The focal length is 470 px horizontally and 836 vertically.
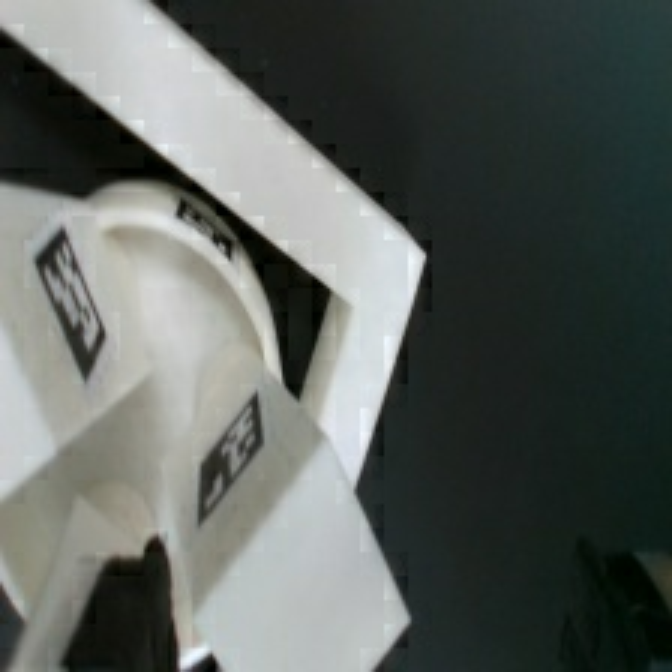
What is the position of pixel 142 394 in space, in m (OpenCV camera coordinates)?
(-0.075, 0.014, 0.179)

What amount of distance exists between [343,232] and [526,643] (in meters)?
0.169

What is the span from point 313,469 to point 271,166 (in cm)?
7.1

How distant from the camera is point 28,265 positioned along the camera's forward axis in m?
0.109

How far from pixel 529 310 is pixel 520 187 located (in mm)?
32

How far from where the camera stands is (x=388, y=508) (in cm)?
21.6

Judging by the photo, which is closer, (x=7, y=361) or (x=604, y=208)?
(x=7, y=361)

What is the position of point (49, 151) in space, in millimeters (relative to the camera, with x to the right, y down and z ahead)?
(-101, -35, 165)

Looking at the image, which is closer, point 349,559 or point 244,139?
point 349,559

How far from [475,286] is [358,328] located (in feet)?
0.214

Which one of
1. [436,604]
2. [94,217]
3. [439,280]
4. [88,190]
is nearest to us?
[94,217]

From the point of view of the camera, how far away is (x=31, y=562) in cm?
16.6

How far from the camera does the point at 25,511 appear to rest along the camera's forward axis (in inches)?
6.62

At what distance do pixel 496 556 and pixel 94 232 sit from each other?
0.192m

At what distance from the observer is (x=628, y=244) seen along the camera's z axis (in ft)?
0.707

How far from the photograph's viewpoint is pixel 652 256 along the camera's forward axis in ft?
0.718

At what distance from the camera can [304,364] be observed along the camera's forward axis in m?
0.195

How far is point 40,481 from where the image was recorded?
17.3 centimetres

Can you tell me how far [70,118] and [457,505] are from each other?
18.2 centimetres

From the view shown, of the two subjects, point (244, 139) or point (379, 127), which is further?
point (379, 127)

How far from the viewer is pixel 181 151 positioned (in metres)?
0.144

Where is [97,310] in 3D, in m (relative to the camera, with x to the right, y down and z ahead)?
(-0.070, -0.003, 0.137)

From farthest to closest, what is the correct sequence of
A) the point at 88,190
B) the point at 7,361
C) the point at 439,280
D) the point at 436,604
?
the point at 436,604 > the point at 439,280 > the point at 88,190 > the point at 7,361
